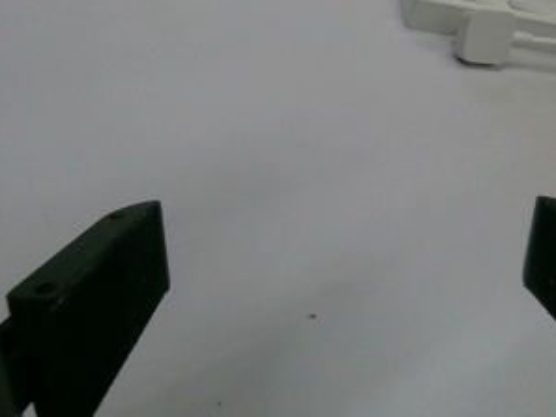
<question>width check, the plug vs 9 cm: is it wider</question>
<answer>no</answer>
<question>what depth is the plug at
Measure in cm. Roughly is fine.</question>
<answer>29 cm</answer>
